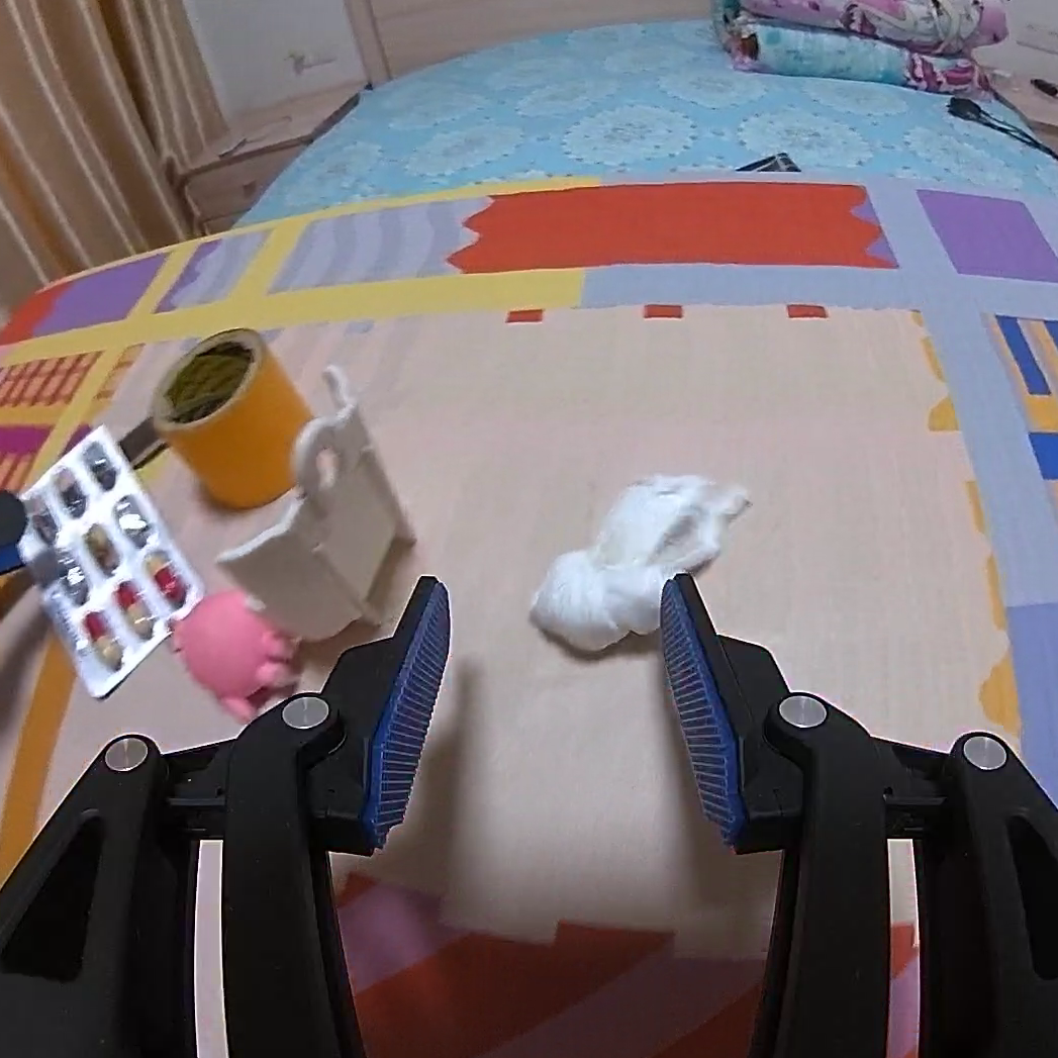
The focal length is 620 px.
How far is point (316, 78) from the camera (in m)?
1.659
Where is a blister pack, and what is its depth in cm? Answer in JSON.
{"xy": [113, 557], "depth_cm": 17.3}
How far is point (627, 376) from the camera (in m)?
0.198
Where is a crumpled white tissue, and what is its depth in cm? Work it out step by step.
Position in the image: (629, 557)
Endpoints: (564, 645), (703, 477)
Span in pixels = √((703 − 564)² + (645 − 477)²) = 218 px
Real span ≈ 5.2 cm
Distance from the camera = focal length × real span / span in pixels = 620 × 5.2 / 218 = 14.8 cm
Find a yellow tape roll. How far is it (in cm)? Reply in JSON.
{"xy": [229, 415], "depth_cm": 16.5}
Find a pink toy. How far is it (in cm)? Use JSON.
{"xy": [229, 648], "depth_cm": 13.8}
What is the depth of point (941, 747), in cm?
11.3
